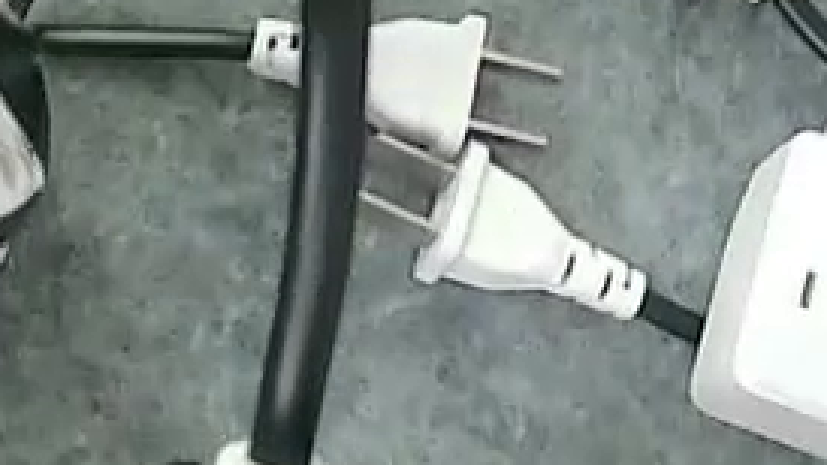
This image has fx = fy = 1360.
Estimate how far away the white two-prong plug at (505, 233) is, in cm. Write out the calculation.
Physical size ≈ 1.9 cm
Edges: (495, 292), (516, 179)
Size in the image = √((516 - 495)² + (292 - 179)²) = 115 px
Distance = focal length · physical size / size in the image = 1360 · 1.9 / 115 = 22.5 cm
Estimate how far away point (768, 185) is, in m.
0.23
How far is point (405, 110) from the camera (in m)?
0.23
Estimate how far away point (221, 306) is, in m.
0.23
